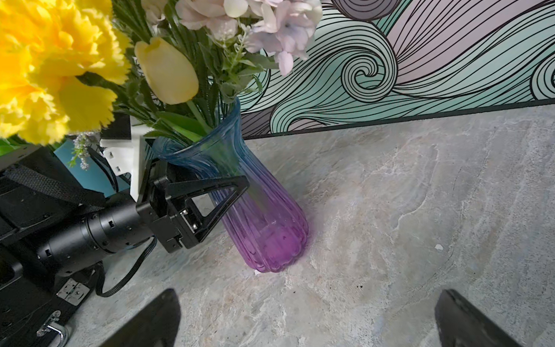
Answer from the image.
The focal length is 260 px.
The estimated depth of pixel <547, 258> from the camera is 25.4cm.
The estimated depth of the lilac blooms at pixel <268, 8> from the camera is 19.0cm.
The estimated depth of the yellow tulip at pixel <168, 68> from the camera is 19.2cm.
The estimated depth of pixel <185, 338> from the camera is 38.3cm.
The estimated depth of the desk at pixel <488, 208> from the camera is 31.5cm.
